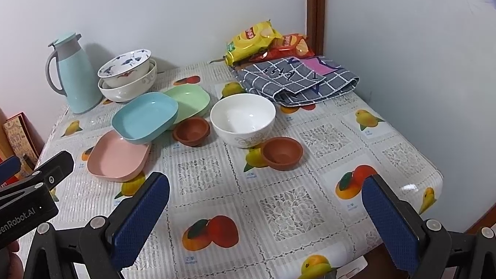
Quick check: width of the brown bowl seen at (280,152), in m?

About 0.07 m

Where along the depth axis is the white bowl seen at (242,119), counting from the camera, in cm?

About 47 cm

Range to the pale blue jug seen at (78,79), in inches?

About 19 in

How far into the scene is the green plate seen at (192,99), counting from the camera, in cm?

About 55 cm

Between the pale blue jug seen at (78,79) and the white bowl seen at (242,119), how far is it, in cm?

About 52 cm

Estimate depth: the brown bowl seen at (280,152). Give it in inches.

About 16 in

